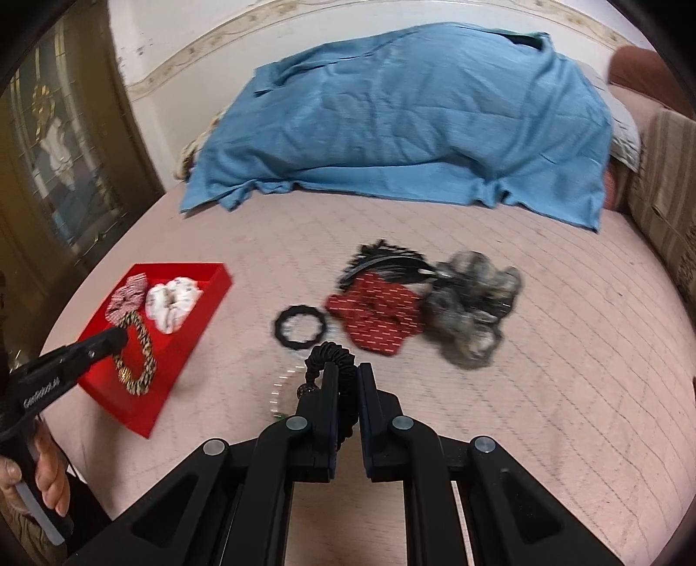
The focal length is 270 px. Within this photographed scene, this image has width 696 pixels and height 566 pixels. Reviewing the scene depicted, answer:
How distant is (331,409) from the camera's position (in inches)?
3.23

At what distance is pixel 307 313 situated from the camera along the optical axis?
289 mm

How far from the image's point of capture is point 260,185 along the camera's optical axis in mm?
552

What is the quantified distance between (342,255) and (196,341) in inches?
8.51

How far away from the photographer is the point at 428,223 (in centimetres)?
37.6

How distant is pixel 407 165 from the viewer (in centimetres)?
45.3

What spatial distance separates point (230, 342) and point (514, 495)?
0.956 ft

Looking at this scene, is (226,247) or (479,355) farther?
(226,247)

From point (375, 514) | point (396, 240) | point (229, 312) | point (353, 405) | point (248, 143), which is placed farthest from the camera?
point (248, 143)

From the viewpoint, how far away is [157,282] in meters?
0.378

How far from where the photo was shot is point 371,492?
6.29 inches

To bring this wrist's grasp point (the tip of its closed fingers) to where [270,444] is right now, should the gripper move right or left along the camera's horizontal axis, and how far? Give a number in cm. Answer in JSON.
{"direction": "left", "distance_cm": 2.1}

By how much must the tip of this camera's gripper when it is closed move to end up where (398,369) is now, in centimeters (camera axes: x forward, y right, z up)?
(10.2, 4.9, -2.6)

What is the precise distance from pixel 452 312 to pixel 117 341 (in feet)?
0.889

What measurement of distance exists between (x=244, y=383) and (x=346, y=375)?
16.8 cm

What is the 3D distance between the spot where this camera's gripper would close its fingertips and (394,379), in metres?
0.111

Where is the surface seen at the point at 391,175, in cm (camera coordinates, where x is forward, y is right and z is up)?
(45.6, 9.0, 23.4)

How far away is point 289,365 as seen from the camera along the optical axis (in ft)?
0.823

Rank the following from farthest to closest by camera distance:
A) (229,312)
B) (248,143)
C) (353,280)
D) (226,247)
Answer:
(248,143) > (226,247) > (229,312) > (353,280)

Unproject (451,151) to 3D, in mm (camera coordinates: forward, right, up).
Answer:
(406, 197, 273)

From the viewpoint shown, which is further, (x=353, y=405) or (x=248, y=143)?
(x=248, y=143)

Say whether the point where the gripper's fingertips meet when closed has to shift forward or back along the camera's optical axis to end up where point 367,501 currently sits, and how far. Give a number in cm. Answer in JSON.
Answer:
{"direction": "forward", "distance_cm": 2.5}

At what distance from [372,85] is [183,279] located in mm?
468

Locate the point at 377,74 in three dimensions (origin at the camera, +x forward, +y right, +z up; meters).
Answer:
(0.376, 0.066, 0.437)

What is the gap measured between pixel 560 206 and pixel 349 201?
0.409 m

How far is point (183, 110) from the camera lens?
2.511ft

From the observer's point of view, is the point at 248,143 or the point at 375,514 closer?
the point at 375,514
